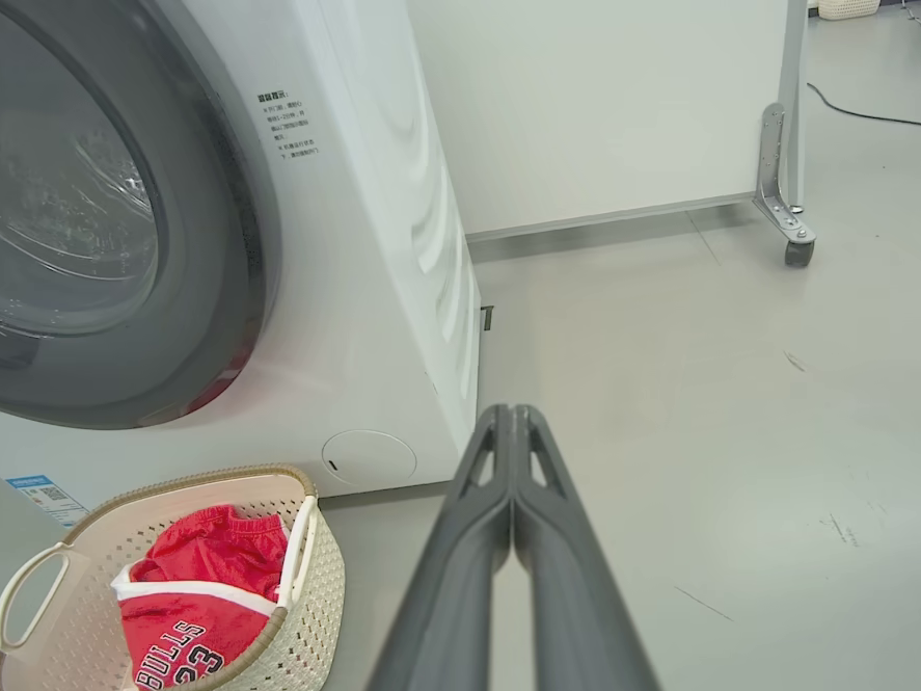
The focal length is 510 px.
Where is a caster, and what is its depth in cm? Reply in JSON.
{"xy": [797, 250], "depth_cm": 84.0}
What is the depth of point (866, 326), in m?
0.718
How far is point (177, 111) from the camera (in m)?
0.316
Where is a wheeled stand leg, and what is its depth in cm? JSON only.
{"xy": [769, 201], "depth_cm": 92.5}
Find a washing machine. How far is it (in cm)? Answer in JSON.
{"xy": [152, 271], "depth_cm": 43.3}
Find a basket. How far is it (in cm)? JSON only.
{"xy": [59, 671], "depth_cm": 45.1}
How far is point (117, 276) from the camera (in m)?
0.461
